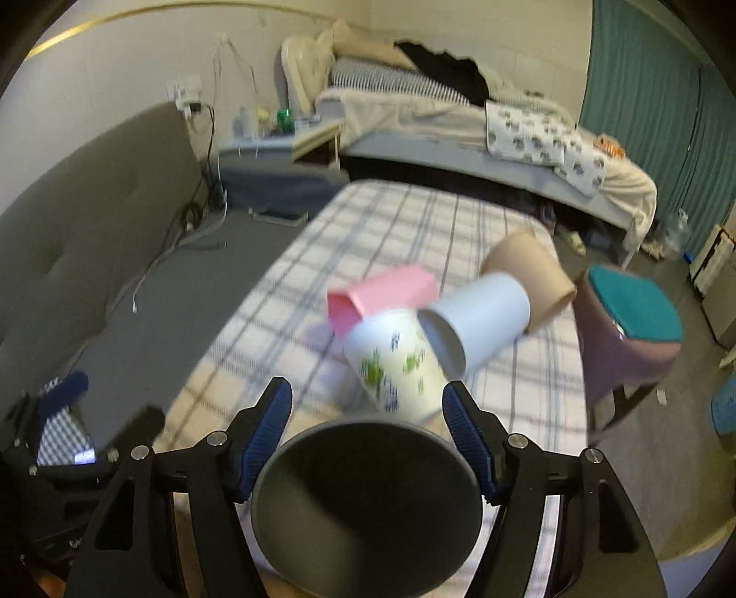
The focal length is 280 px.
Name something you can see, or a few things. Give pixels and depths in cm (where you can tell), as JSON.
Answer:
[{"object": "grey cup", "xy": [366, 506]}, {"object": "teal-topped stool", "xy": [630, 327]}, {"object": "plain white cup", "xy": [479, 322], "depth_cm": 21.1}, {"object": "pink cup", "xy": [382, 299], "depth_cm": 22.8}, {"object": "beige cup", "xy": [529, 276], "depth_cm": 24.4}]

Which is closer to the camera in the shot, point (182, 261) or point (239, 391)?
point (239, 391)

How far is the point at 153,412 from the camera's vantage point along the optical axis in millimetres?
118

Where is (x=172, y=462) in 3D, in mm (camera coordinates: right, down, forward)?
(-61, 48, 63)

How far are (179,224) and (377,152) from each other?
1.015 meters

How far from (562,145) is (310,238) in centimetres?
133.1

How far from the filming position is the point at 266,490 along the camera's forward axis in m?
0.071

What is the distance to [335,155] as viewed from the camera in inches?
50.45

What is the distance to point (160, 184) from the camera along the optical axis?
0.621m

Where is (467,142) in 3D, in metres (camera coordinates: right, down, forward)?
(0.476, -0.796, 1.131)

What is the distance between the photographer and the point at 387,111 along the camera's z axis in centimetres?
115.0

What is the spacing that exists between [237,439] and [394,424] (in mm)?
51

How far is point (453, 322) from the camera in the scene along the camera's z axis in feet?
0.671

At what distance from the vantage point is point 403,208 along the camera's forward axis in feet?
1.485

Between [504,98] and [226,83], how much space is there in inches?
59.40

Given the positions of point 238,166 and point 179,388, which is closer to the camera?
point 179,388

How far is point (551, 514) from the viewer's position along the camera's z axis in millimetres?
152

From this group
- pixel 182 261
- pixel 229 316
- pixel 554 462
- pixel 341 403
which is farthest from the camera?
pixel 182 261
